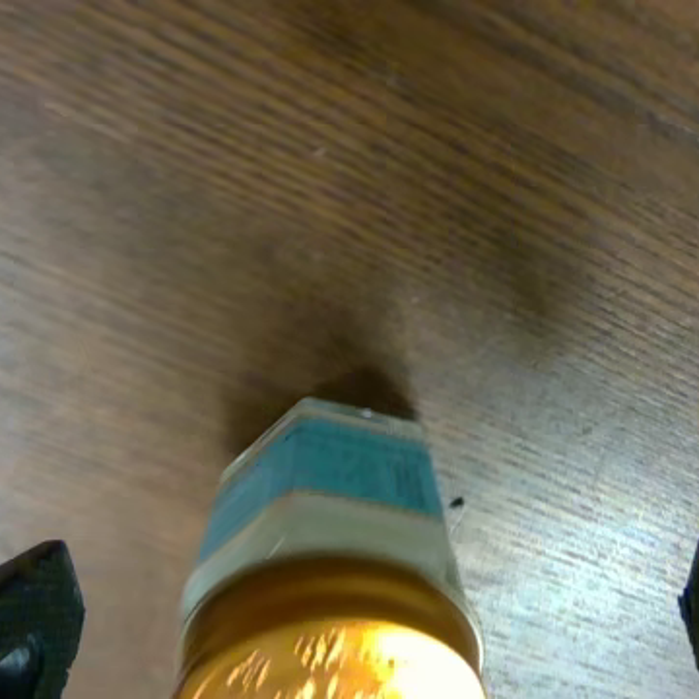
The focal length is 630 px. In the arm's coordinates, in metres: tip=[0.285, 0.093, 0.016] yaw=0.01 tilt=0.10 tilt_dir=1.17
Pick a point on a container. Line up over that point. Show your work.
Container: at (323, 608)
Going straight down, the gripper lands at: (377, 470)
Offset right in the picture ≈ -0.007 m
Offset up in the picture ≈ 0.012 m (measured in the arm's xy plane; from this camera angle, the point appears below the landing spot)
Picture right, in the arm's axes = (cos(yaw), sin(yaw)) = (cos(0.01), sin(0.01)) = (1.000, 0.010)
Picture up, in the arm's axes = (-sin(yaw), cos(yaw)) = (-0.010, 1.000)
Move = offset right × picture right + offset up × picture up = -0.007 × (1.000, 0.010) + 0.012 × (-0.010, 1.000) = (-0.007, 0.012) m
New position = tip + move = (0.285, 0.093) + (-0.007, 0.012) = (0.278, 0.105) m
Distance to move = √((-0.007)² + 0.012²) = 0.014 m
Already lined up (within 0.02 m)? 0.014 < 0.02, so yes
